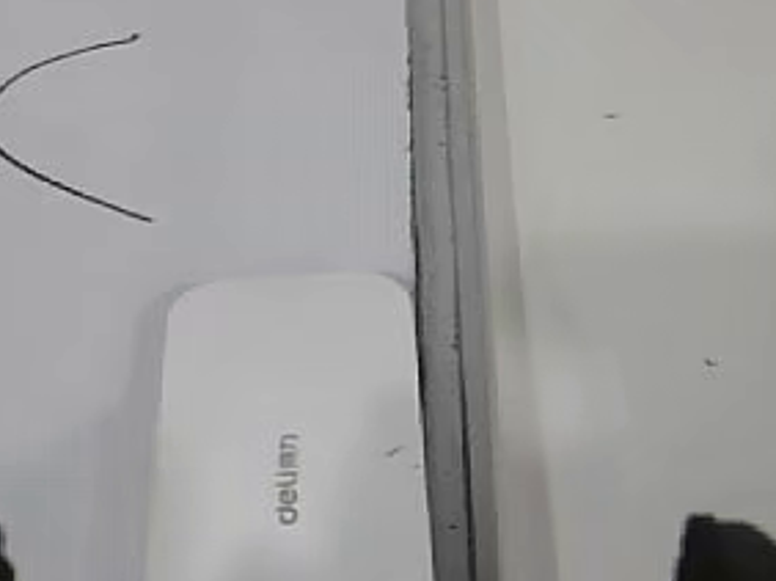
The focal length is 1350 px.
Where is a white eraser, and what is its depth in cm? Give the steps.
Position in the image: (287, 543)
Endpoints: (146, 551), (427, 538)
Size in the image = sqrt((427 - 146)**2 + (551 - 538)**2) = 281 px
Physical size ~ 5.8 cm
Distance from the camera = focal length * physical size / size in the image = 1350 * 5.8 / 281 = 27.9 cm
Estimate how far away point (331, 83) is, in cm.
40.6
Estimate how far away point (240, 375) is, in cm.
30.7
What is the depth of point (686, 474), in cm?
33.0
